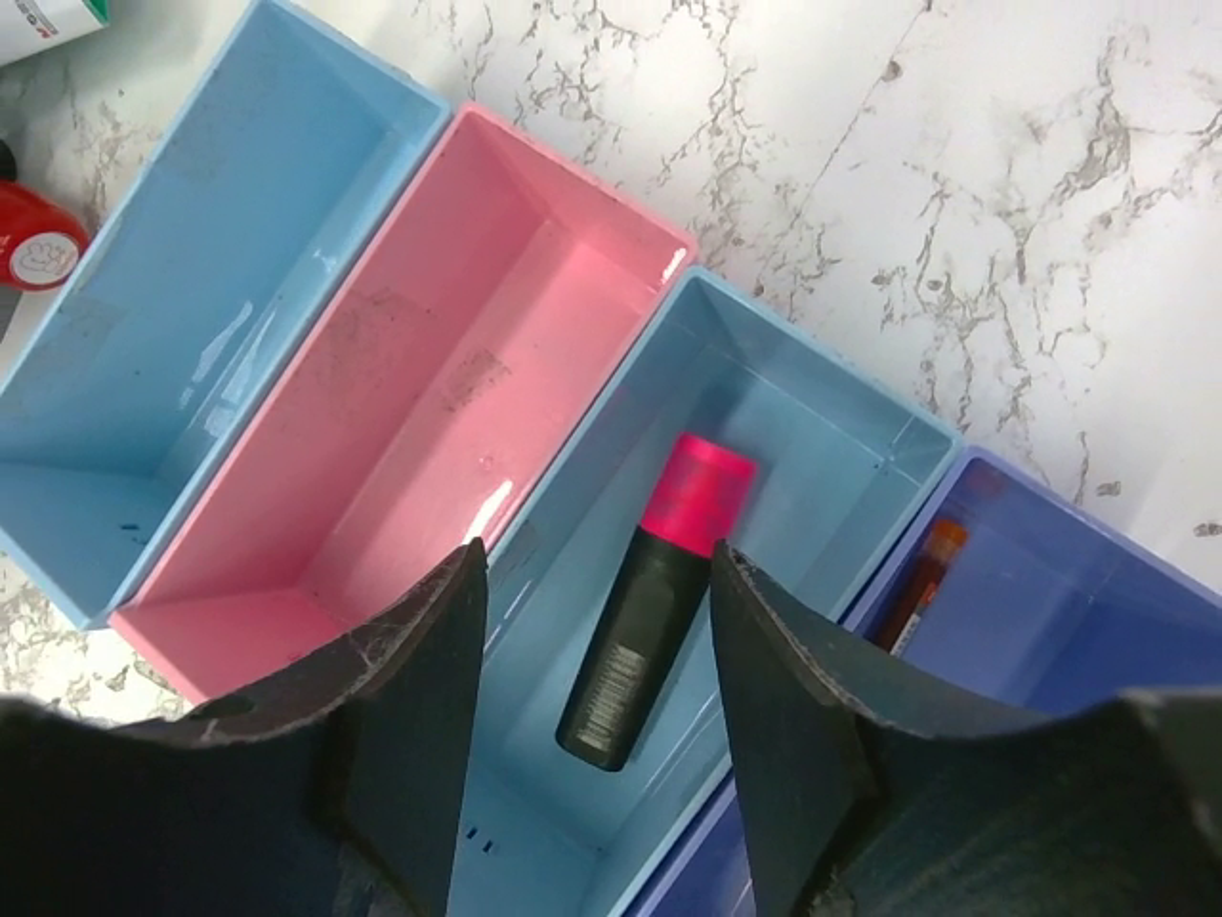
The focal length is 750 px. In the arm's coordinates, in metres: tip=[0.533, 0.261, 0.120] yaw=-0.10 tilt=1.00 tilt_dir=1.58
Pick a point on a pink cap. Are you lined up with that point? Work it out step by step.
Pink cap: at (701, 488)
Where the gripper would land if lowered vertically: (643, 560)
Offset right in the picture ≈ 0.018 m
Offset up in the picture ≈ 0.021 m
Picture right, in the arm's axes = (cos(yaw), sin(yaw)) = (cos(-0.10), sin(-0.10)) = (0.995, -0.100)
Picture up, in the arm's axes = (-sin(yaw), cos(yaw)) = (0.100, 0.995)
Move = offset right · picture right + offset up · picture up = 0.018 · (0.995, -0.100) + 0.021 · (0.100, 0.995) = (0.020, 0.019) m
Goal = tip + move = (0.533, 0.261) + (0.020, 0.019) = (0.553, 0.280) m
Length of the move = √(0.020² + 0.019²) = 0.028 m
Lined up (within 0.02 m)? 0.028 ≥ 0.02, so no
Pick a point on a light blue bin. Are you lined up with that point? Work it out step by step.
Light blue bin: at (298, 142)
Where the gripper would land if lowered vertically: (643, 560)
Offset right in the picture ≈ -0.109 m
Offset up in the picture ≈ 0.137 m
Picture right, in the arm's axes = (cos(yaw), sin(yaw)) = (cos(-0.10), sin(-0.10)) = (0.995, -0.100)
Picture up, in the arm's axes = (-sin(yaw), cos(yaw)) = (0.100, 0.995)
Move = offset right · picture right + offset up · picture up = -0.109 · (0.995, -0.100) + 0.137 · (0.100, 0.995) = (-0.095, 0.147) m
Goal = tip + move = (0.533, 0.261) + (-0.095, 0.147) = (0.438, 0.408) m
Length of the move = √((-0.095)² + 0.147²) = 0.175 m
Lined up (within 0.02 m)? 0.175 ≥ 0.02, so no
